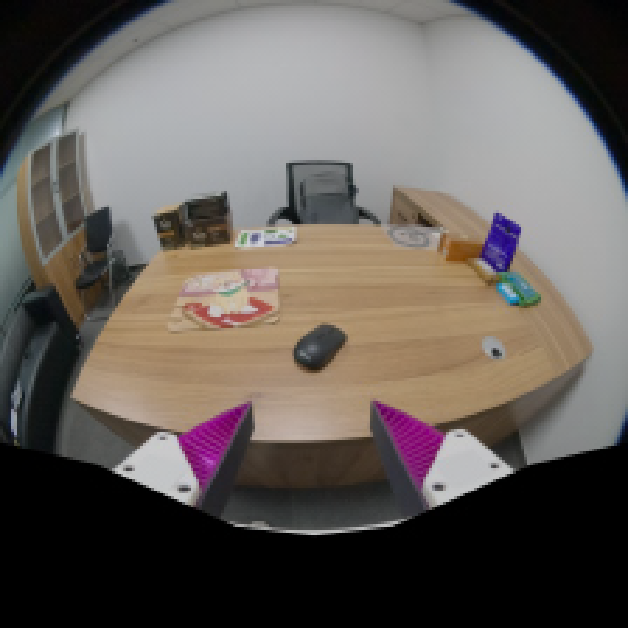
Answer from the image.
**Question:** What distance is the spot at pixel 284,393 from the camera at, in millimetres? Digits only.
**Answer:** 376

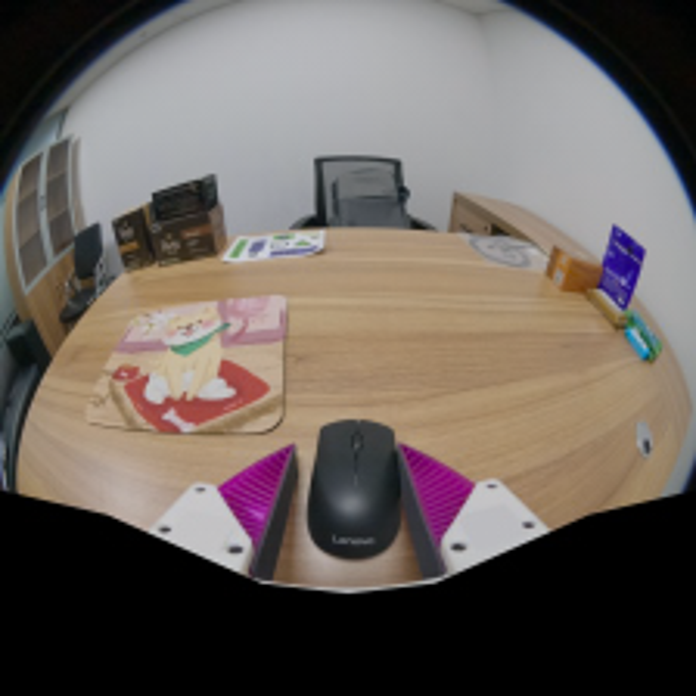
**Question:** What distance is the spot at pixel 312,309 from the camera at, in millimetres? Digits only.
**Answer:** 339

